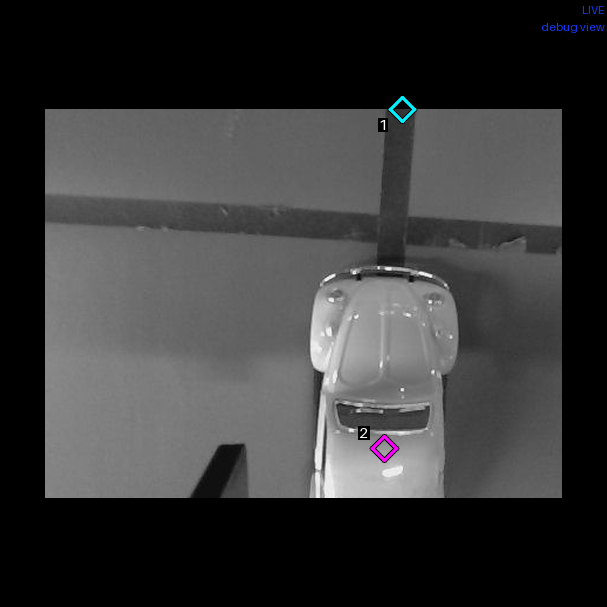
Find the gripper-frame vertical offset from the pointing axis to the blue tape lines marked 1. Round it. 11 centimeters up
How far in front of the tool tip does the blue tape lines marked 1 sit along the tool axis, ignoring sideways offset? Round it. 3 centimeters
